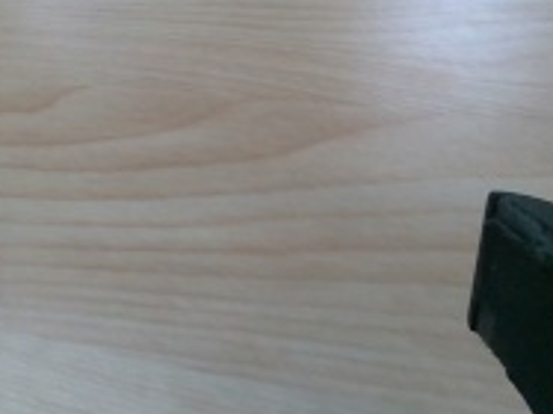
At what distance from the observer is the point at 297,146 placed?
179mm

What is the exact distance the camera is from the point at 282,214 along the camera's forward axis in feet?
0.542

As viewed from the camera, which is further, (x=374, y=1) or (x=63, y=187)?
(x=374, y=1)

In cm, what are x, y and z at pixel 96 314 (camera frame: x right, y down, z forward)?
(-4.3, 2.6, 14.9)

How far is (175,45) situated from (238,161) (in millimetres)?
56

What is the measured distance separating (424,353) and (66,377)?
78 mm

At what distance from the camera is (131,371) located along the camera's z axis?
0.140 metres

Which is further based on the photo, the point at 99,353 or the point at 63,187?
the point at 63,187

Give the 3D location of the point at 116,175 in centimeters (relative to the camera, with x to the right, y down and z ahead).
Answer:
(-4.5, -0.9, 17.6)

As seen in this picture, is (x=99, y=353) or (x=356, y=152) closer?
(x=99, y=353)

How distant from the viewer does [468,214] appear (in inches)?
6.41

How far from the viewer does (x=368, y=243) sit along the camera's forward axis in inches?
6.25

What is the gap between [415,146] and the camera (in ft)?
0.579

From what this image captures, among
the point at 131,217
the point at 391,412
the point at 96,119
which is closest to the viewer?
the point at 391,412

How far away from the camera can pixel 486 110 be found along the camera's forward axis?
0.599 ft

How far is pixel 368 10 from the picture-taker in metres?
0.212

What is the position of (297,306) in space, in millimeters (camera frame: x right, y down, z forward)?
(4, 23, 149)

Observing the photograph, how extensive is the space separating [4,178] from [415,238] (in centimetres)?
11.3

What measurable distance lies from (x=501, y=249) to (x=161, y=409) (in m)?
0.079

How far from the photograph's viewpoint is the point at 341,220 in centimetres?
16.3

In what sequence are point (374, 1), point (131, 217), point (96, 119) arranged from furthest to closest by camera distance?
point (374, 1) > point (96, 119) > point (131, 217)

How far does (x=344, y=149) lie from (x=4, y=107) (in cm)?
10.8

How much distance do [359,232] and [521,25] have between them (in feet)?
0.296
